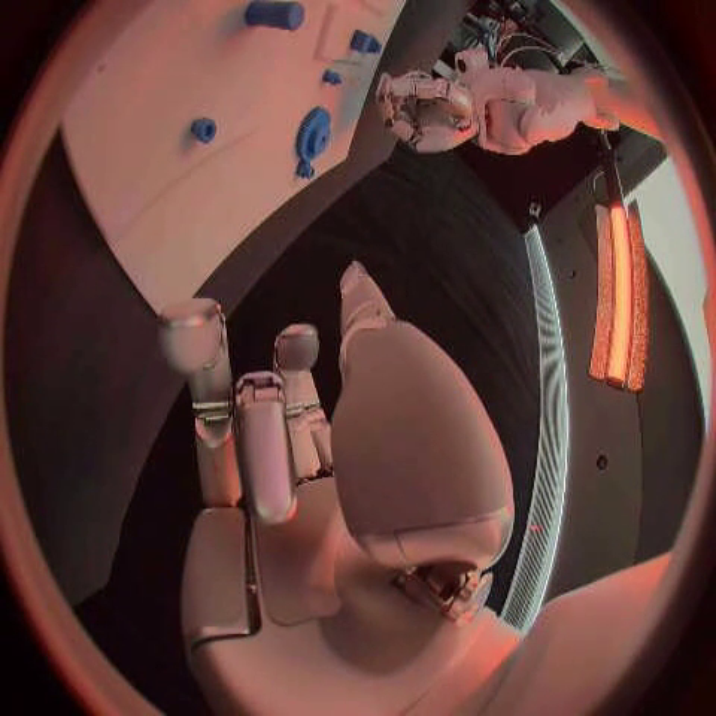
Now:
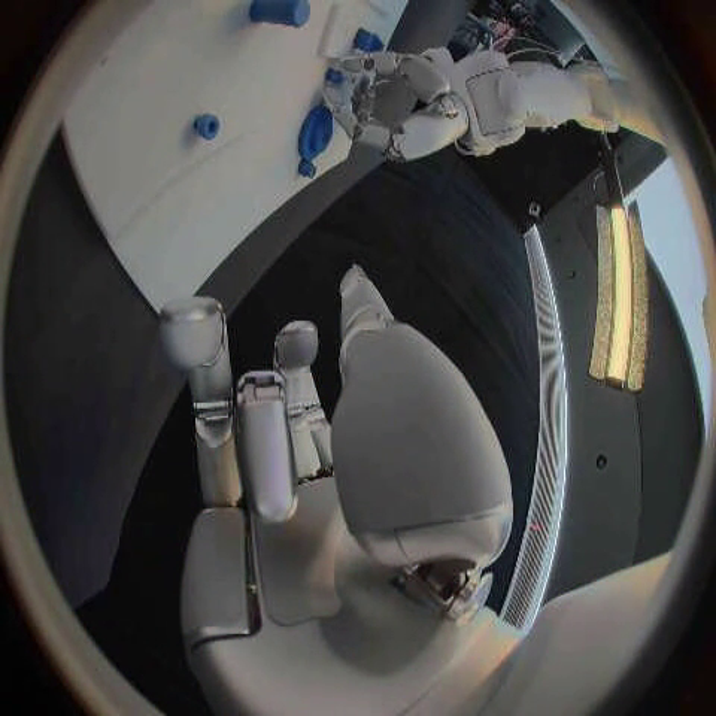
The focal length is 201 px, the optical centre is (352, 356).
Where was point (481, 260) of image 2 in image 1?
[481, 260]
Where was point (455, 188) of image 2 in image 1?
[455, 188]
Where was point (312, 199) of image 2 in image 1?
[311, 199]
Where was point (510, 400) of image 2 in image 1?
[511, 400]
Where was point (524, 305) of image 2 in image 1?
[524, 304]
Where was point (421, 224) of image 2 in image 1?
[421, 224]
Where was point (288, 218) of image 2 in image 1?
[288, 219]
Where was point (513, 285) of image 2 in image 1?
[514, 285]
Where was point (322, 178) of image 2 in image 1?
[322, 178]
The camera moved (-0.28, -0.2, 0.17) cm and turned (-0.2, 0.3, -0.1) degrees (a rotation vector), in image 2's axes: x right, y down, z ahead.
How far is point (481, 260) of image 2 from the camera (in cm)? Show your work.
Match in image 1: (481, 260)
Lens distortion: too large to triangulate
Depth ≈ 114.6 cm
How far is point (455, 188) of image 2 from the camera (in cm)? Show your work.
Match in image 1: (455, 188)
Lens distortion: too large to triangulate
Depth ≈ 134.5 cm
